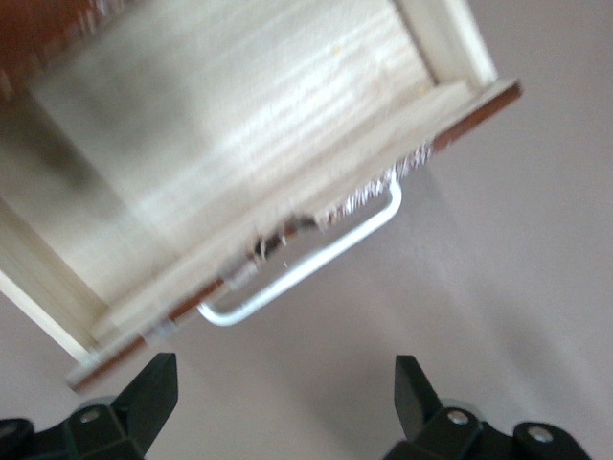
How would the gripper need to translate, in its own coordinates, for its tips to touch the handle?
It's 1.2 cm right, 3.3 cm up and 10.4 cm forward.

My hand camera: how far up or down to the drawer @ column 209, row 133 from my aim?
Offset is 12.4 cm up.

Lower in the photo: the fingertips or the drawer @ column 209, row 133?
In the photo, the fingertips appear lower than the drawer @ column 209, row 133.

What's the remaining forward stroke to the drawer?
Close to 10.7 cm.

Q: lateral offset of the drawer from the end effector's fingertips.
For the drawer: 6.0 cm left.

